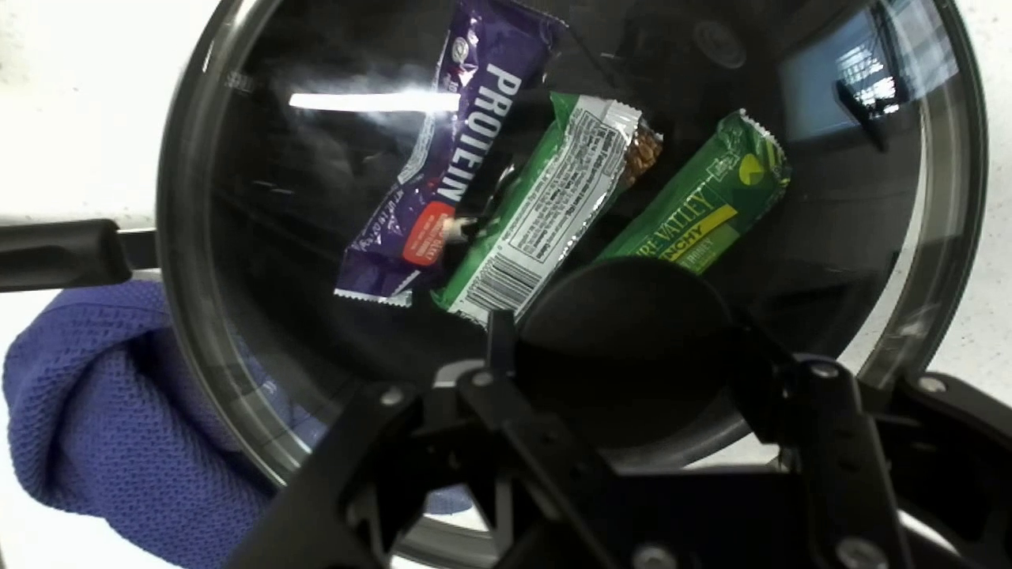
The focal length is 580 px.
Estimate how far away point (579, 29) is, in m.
0.244
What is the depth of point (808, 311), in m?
0.274
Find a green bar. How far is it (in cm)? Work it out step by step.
Pixel: (703, 201)
Edge pixels: (668, 182), (735, 242)
Apparent size = √((735 - 668)² + (242 - 182)²) = 90 px
True size ≈ 4.2 cm
Depth = focal length · true size / apparent size = 580 · 4.2 / 90 = 27.1 cm
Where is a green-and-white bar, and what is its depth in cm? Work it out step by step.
Pixel: (546, 205)
Edge pixels: (479, 323), (613, 101)
Apparent size = √((613 - 479)² + (323 - 101)²) = 259 px
True size ≈ 12.3 cm
Depth = focal length · true size / apparent size = 580 · 12.3 / 259 = 27.5 cm
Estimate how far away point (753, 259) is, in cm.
28.5
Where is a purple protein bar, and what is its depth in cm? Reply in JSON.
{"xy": [474, 133], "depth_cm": 23.7}
